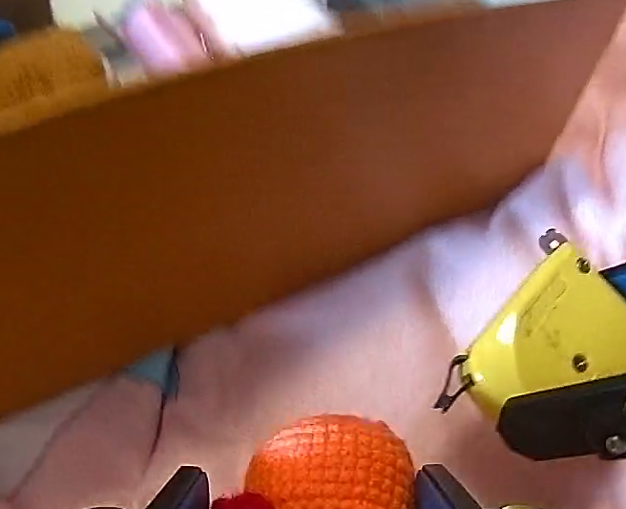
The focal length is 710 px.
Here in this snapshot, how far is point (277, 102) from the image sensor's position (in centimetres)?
16.9

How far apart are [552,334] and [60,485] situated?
6.07 inches

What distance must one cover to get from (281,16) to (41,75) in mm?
84

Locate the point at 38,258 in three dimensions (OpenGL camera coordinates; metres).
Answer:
(-0.066, 0.000, -0.163)

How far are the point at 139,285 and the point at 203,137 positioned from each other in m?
0.053

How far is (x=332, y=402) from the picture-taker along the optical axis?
8.86 inches

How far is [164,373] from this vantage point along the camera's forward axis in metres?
0.233

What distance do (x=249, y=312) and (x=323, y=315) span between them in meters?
0.025

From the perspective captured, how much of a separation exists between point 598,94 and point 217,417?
0.252 m

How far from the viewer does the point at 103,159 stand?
151 millimetres

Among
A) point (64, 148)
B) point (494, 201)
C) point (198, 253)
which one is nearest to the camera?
point (64, 148)

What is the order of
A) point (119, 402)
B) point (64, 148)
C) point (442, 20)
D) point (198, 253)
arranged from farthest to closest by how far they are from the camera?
point (119, 402) → point (198, 253) → point (442, 20) → point (64, 148)

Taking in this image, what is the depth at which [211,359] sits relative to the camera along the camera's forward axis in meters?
0.240

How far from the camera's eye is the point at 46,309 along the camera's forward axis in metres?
0.179

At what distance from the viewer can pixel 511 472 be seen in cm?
21.2

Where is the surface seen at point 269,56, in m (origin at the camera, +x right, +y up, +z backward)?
(-0.010, 0.044, -0.156)

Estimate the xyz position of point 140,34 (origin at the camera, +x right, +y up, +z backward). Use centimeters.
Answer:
(-5.7, 7.4, -22.6)

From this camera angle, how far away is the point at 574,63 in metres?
0.233

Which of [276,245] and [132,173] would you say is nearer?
[132,173]

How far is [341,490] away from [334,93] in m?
0.097

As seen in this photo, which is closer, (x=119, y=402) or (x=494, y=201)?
(x=119, y=402)

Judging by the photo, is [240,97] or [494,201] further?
[494,201]

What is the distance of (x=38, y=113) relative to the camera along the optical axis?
0.440 feet
